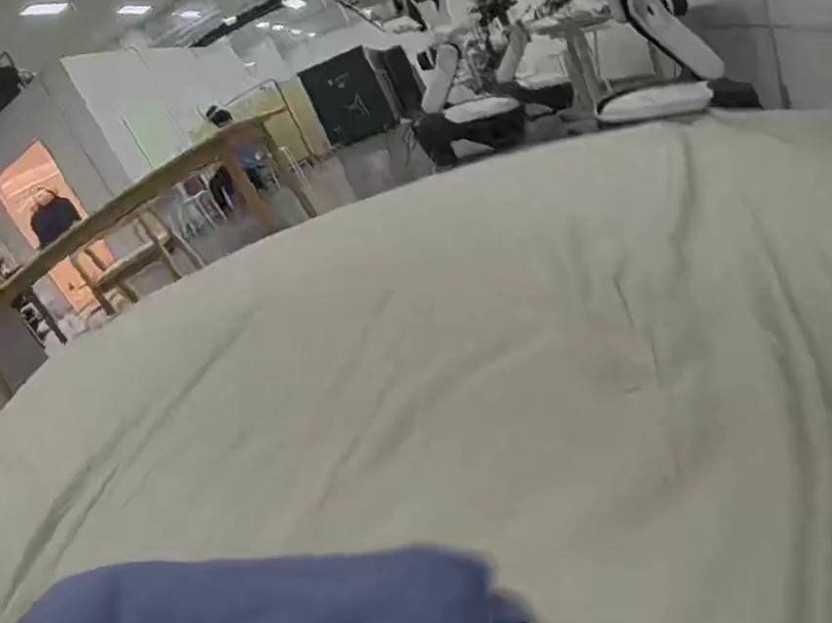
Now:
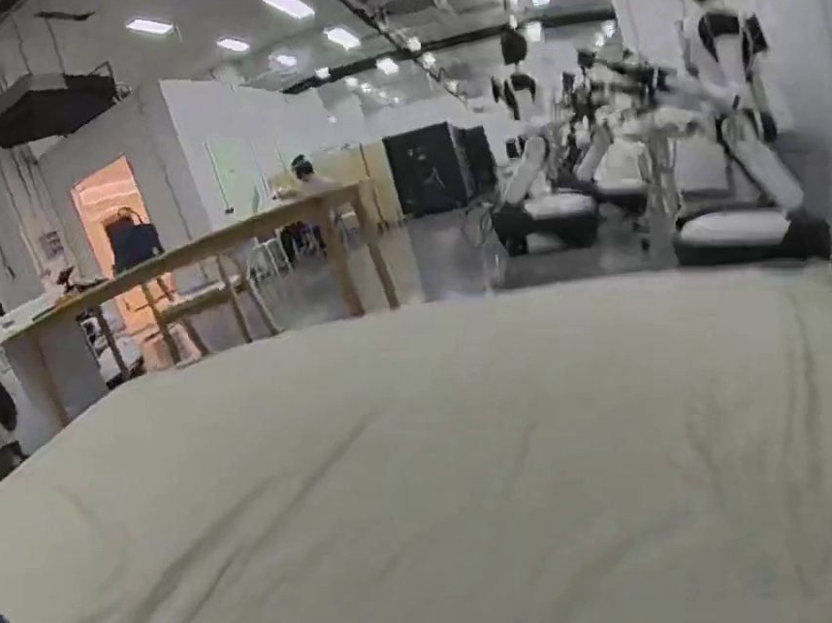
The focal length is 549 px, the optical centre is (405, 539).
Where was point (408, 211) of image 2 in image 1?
[336, 141]
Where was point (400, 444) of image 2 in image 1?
[275, 332]
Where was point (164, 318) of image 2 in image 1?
[100, 288]
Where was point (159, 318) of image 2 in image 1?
[96, 290]
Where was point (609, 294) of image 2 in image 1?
[504, 162]
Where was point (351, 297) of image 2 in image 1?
[271, 222]
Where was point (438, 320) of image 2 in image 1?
[343, 216]
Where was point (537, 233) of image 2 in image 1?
[463, 139]
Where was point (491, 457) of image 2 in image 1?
[353, 322]
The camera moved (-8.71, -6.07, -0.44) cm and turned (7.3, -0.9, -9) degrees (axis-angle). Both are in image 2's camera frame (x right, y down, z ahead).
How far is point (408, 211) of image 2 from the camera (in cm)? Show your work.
Match in image 1: (336, 141)
Lens distortion: too large to triangulate
Estimated depth ≈ 714.8 cm
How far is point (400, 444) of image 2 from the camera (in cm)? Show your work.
Match in image 1: (275, 332)
Lens distortion: too large to triangulate
Estimated depth ≈ 54.0 cm
